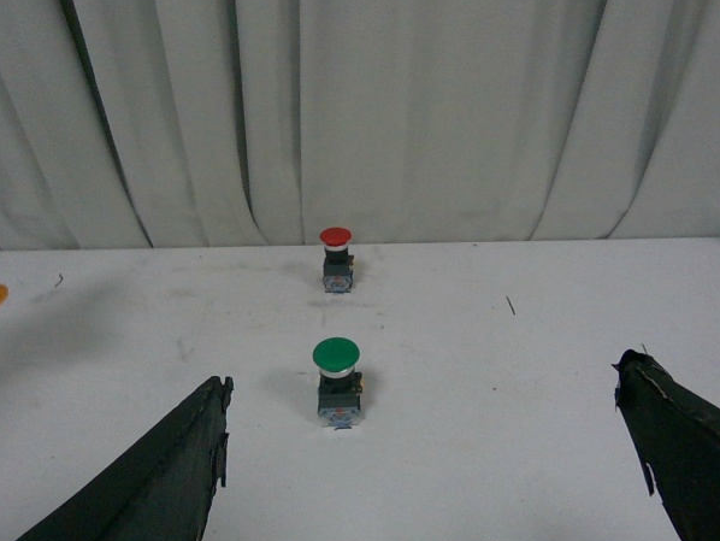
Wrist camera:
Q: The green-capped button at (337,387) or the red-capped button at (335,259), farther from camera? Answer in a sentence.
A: Between the green-capped button at (337,387) and the red-capped button at (335,259), the more distant from the lens is the red-capped button.
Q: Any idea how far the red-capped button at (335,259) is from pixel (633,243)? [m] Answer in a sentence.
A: The red-capped button at (335,259) and pixel (633,243) are 0.445 m apart.
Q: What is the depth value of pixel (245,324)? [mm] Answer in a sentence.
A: The camera is separated from pixel (245,324) by 559 mm.
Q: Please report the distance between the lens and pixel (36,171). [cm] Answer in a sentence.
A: From the viewpoint of this photo, pixel (36,171) is 66.0 cm away.
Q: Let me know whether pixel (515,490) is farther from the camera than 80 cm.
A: no
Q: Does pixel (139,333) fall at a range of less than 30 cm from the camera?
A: no
